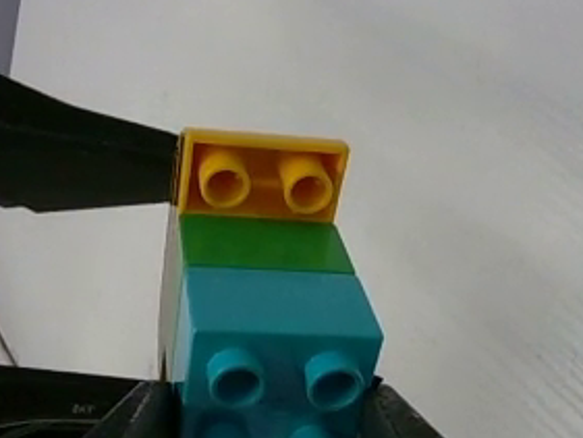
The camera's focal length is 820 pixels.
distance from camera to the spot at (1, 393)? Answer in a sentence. The spot at (1, 393) sits about 14.9 centimeters away.
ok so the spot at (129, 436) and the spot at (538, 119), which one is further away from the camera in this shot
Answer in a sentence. The spot at (538, 119) lies farther out.
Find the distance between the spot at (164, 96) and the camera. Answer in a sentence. The camera is 44.8 centimeters from the spot at (164, 96).
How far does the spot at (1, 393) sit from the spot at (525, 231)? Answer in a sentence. I'd say 18.1 centimeters.
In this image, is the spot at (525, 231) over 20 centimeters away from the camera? yes
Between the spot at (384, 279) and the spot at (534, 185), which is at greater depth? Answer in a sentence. That would be the spot at (384, 279).
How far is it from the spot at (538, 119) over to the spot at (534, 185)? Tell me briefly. Roughly 2.1 centimeters.
